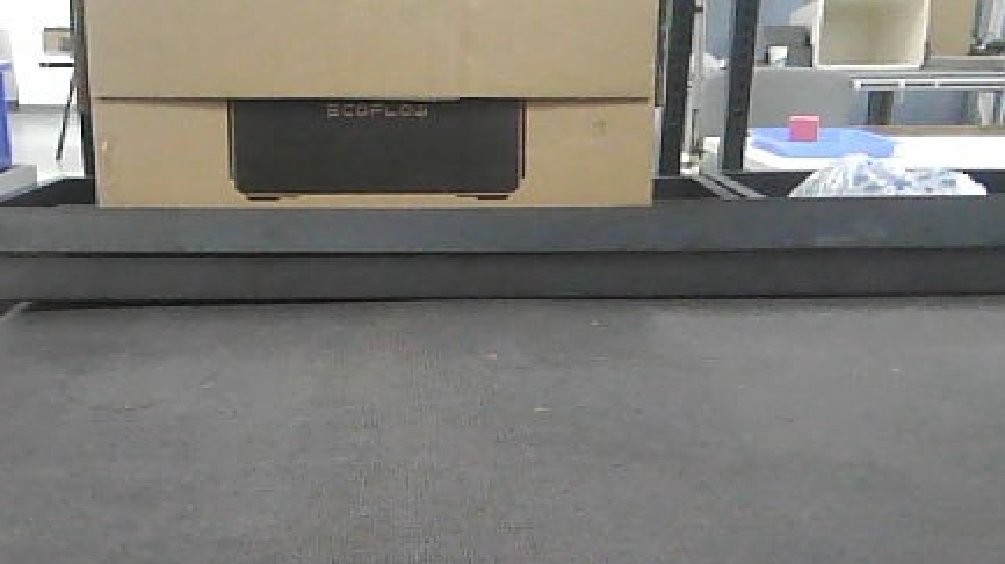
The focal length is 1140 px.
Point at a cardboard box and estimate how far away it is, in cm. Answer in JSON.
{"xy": [275, 68], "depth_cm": 91.0}
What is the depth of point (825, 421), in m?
0.673
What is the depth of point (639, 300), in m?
0.944
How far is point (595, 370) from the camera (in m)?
0.767
